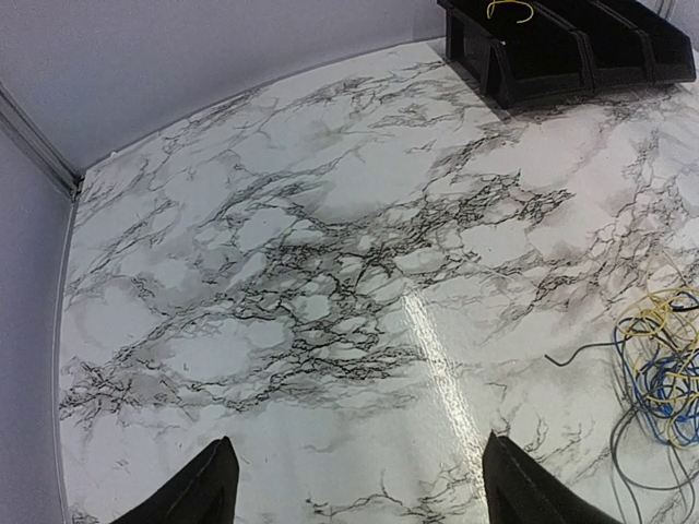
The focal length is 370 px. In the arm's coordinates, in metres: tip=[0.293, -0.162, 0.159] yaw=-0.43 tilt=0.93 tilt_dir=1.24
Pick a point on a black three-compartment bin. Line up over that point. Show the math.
Black three-compartment bin: at (579, 46)
Going straight down, the gripper lands at: (390, 455)
Offset right in the image ≈ 0.241 m
Offset up in the image ≈ 0.365 m
Image right, in the arm's axes = (cos(yaw), sin(yaw)) = (cos(-0.43), sin(-0.43)) = (0.909, -0.417)
Image up, in the arm's axes = (-sin(yaw), cos(yaw)) = (0.417, 0.909)
Move = offset right × image right + offset up × image up = 0.241 × (0.909, -0.417) + 0.365 × (0.417, 0.909) = (0.371, 0.231) m
Goal = tip + move = (0.293, -0.162) + (0.371, 0.231) = (0.664, 0.069) m
Length of the move = √(0.371² + 0.231²) = 0.437 m
Lined up already (within 0.02 m)? 0.437 ≥ 0.02, so no
